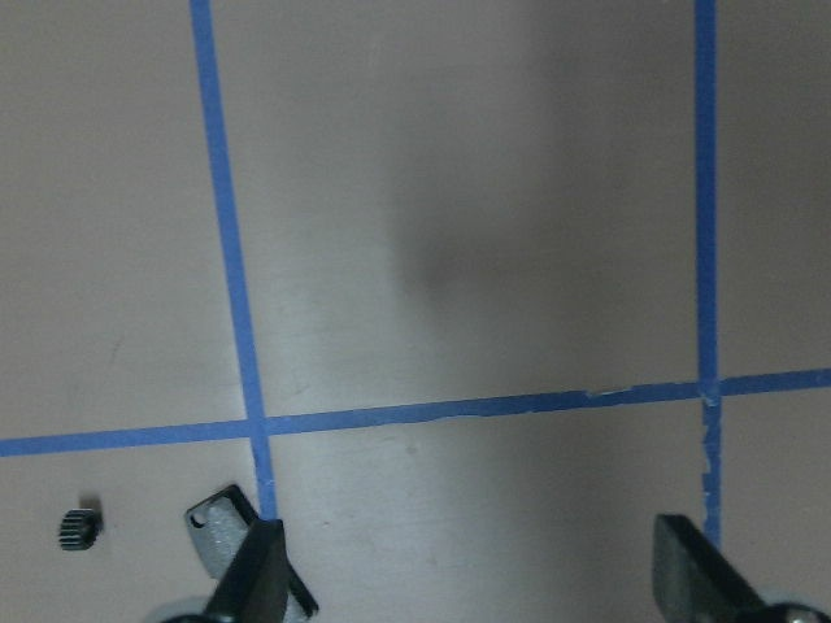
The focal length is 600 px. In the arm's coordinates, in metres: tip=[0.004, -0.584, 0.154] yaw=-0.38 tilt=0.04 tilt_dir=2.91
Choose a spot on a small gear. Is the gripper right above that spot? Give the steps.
Small gear: at (82, 522)
Going straight down, the gripper lands at: (456, 386)
Error right in the image ≈ -0.208 m
Error up in the image ≈ -0.072 m
Image right, in the arm's axes = (cos(yaw), sin(yaw)) = (cos(-0.38), sin(-0.38)) = (0.929, -0.371)
Image up, in the arm's axes = (-sin(yaw), cos(yaw)) = (0.371, 0.929)
Move = error right * image right + error up * image up = -0.208 * (0.929, -0.371) + (-0.072) * (0.371, 0.929) = (-0.220, 0.010) m
Target = tip + move = (0.004, -0.584) + (-0.220, 0.010) = (-0.216, -0.574) m
Distance to move = sqrt((-0.220)^2 + 0.010^2) = 0.220 m
Lined up (within 0.02 m)? 0.220 >= 0.02, so no
